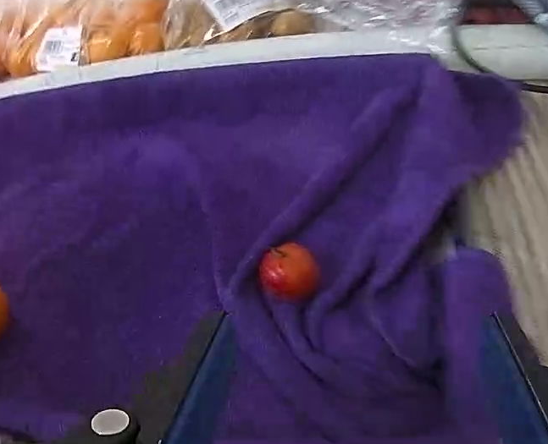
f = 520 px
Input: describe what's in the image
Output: A gripper's two fingers reach over a rumpled purple cloth with a small round red-orange item on it, with bagged produce along the top edge.
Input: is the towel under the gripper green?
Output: no, it's purple
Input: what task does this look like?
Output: probably picking up the small round fruit
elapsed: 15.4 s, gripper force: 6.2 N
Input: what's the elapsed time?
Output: The elapsed time is 15.4 s.
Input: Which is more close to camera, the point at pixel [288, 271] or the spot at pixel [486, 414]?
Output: the spot at pixel [486, 414]
